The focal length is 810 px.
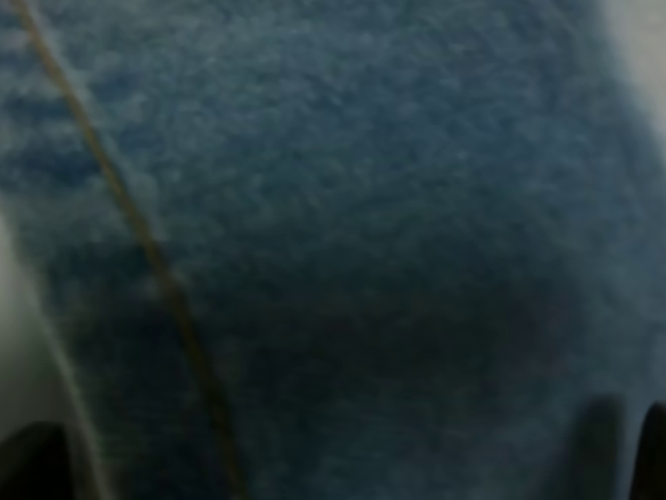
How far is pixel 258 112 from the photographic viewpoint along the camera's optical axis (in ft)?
0.390

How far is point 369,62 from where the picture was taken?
12.8 centimetres

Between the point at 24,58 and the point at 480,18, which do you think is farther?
the point at 480,18

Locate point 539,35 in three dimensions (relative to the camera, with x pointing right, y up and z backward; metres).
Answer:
(0.035, 0.037, -0.143)

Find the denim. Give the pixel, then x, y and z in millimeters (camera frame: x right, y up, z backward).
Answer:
(340,217), at (1, 5, -117)

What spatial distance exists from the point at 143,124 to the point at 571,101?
0.243ft

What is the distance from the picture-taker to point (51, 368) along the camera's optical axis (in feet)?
0.382

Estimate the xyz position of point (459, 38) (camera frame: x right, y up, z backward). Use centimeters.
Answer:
(2.1, 3.4, -13.5)

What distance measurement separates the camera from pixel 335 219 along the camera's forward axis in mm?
116

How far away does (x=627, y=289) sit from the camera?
0.138 m

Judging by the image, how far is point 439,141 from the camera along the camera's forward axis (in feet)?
0.416

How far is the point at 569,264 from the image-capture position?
13.1cm

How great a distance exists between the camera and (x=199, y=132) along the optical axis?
116mm

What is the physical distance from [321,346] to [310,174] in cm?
2.5

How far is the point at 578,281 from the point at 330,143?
4.6 cm
